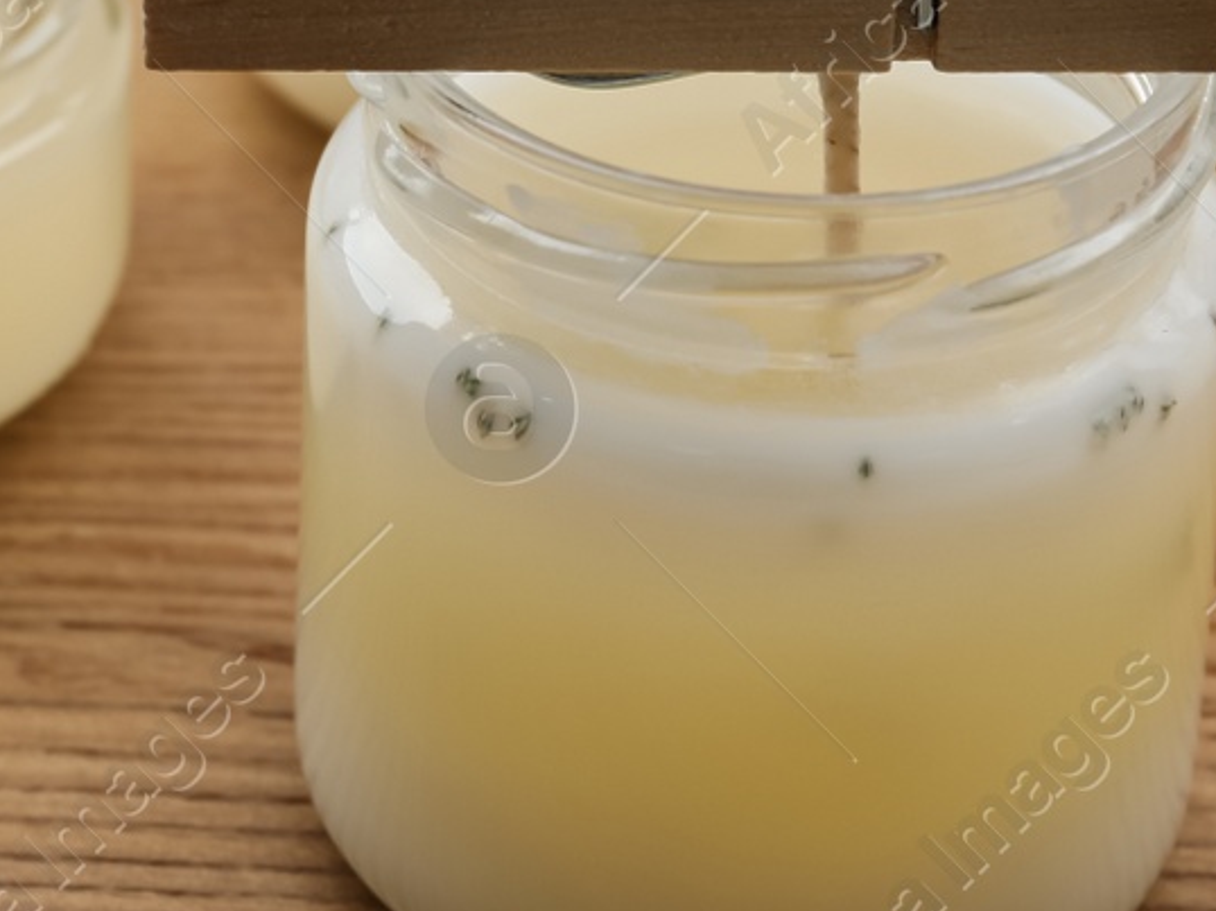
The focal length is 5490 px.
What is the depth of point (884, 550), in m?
0.342
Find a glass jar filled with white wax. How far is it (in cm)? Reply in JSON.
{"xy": [765, 530], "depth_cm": 34.2}
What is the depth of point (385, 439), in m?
0.356
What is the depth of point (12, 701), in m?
0.391
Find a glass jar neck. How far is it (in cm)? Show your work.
Location: (803, 254)
Edges: (376, 168), (1201, 197)
Size in the image = √((1201 - 376)² + (197 - 168)²) = 826 px
Physical size ≈ 5.2 cm
Depth = focal length × physical size / size in the image = 5490 × 5.2 / 826 = 34.6 cm
